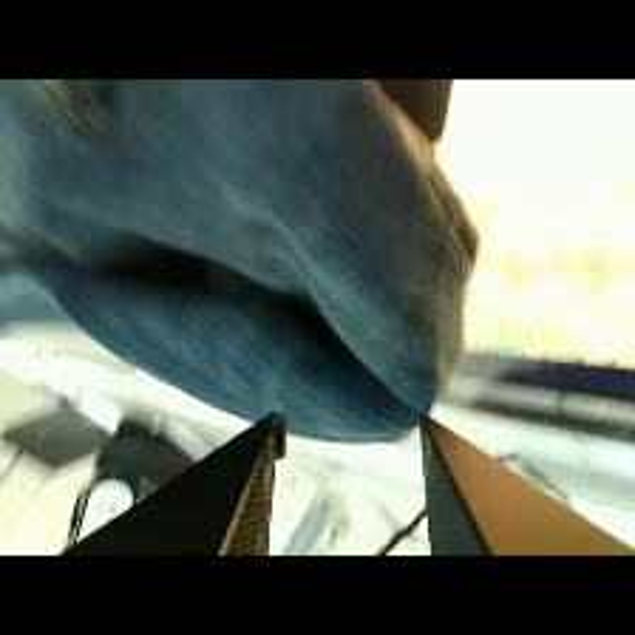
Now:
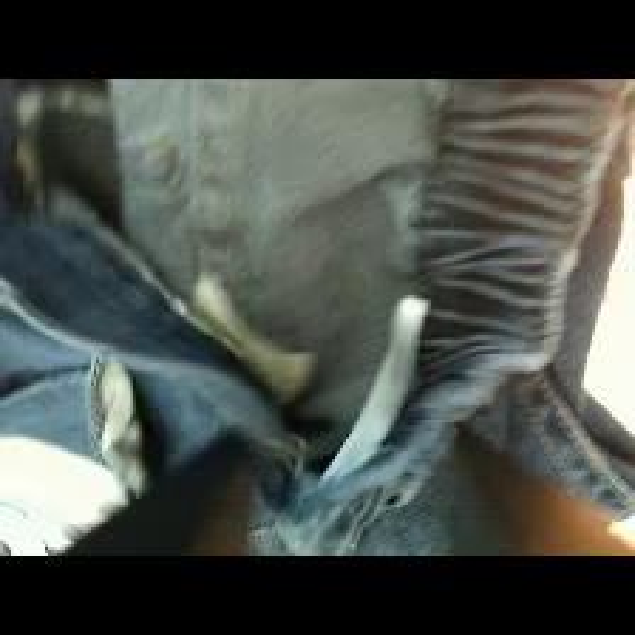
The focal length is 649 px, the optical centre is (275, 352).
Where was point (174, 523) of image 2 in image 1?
on the gripper
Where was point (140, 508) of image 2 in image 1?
on the gripper
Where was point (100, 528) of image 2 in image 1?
on the gripper
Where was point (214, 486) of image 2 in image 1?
on the gripper
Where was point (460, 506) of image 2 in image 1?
on the gripper
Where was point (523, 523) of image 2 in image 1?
on the gripper
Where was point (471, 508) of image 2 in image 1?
on the gripper
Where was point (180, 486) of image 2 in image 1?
on the gripper
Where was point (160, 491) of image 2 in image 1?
on the gripper
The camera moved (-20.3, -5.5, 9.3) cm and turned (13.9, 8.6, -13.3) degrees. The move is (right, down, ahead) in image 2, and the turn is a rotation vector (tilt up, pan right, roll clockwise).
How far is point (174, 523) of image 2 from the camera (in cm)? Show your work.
In image 1: it moves with the camera, so can't triangulate
Depth ≈ 10.8 cm
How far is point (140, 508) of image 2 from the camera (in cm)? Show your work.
In image 1: it moves with the camera, so can't triangulate
Depth ≈ 11.4 cm
